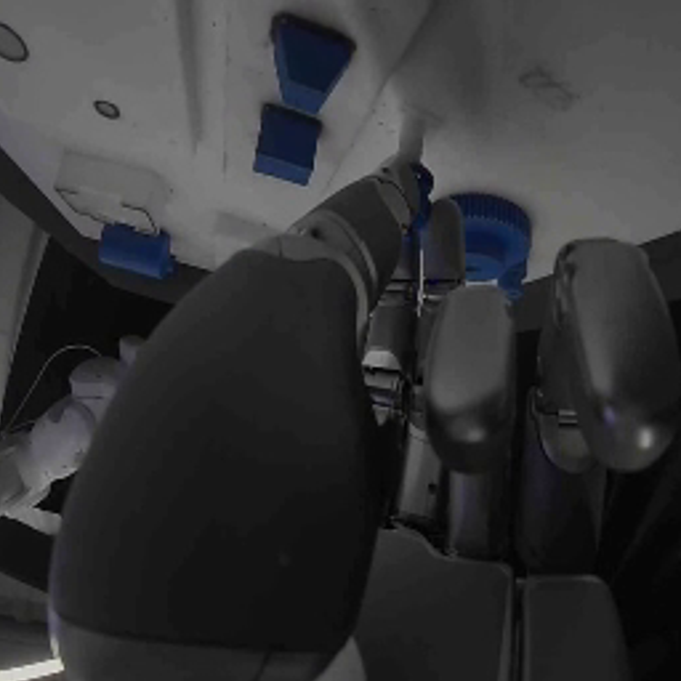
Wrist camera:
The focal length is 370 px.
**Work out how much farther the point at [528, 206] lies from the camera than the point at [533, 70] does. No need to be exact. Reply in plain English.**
The gap is 7 cm.

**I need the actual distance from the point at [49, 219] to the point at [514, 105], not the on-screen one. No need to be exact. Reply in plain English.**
46 cm

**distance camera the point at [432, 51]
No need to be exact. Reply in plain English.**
The camera is 9 cm from the point at [432, 51].

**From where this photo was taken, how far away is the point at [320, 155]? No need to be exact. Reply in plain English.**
Close to 14 cm.

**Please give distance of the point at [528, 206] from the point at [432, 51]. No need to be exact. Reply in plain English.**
About 9 cm, straight-line.

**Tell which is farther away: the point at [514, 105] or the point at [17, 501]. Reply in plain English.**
The point at [17, 501] is further.

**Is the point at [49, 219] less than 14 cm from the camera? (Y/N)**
N

